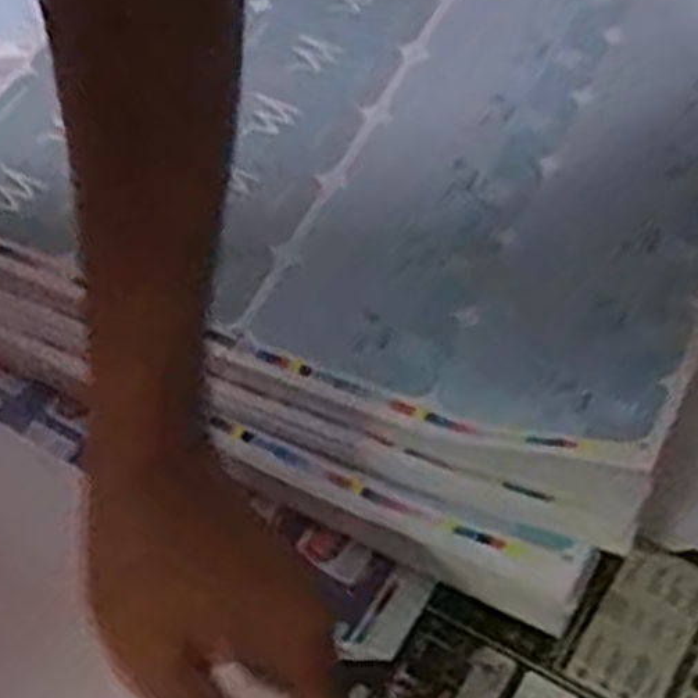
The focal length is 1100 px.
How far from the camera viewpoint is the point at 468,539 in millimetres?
489

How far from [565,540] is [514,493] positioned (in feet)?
0.098

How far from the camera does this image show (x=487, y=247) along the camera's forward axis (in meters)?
0.588

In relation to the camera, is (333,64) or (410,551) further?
(333,64)

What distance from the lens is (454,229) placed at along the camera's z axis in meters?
0.592

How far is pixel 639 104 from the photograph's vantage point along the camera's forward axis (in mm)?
633

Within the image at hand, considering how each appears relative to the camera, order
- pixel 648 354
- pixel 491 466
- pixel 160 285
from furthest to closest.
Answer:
pixel 648 354 > pixel 491 466 > pixel 160 285

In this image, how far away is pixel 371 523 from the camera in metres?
0.500

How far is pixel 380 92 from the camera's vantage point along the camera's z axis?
2.116 ft

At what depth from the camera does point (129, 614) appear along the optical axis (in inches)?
14.19

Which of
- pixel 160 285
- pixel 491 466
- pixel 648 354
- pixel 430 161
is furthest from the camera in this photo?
pixel 430 161

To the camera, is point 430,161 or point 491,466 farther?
point 430,161

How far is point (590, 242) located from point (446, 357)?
114mm

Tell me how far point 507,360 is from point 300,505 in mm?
121

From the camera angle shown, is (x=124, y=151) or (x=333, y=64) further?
(x=333, y=64)

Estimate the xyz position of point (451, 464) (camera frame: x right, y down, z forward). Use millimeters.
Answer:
(45, 52, 499)

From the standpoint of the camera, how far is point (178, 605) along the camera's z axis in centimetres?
35.3

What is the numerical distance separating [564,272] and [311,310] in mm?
133

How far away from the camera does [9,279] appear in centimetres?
55.5

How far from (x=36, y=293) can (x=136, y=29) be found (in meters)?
0.202

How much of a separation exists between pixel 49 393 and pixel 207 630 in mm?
242

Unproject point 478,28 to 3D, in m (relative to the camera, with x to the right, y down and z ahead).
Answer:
(0.073, -0.185, 0.676)

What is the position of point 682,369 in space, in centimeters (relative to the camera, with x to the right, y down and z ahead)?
(15.6, 1.1, 54.4)
